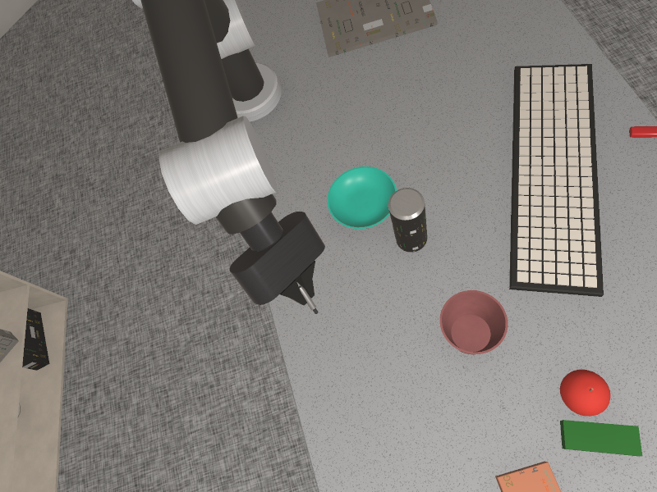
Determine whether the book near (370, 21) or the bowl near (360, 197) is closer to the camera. bowl
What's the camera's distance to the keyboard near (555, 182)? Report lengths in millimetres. 794
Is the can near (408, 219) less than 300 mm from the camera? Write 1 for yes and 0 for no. 0
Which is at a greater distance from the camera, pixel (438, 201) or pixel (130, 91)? pixel (130, 91)
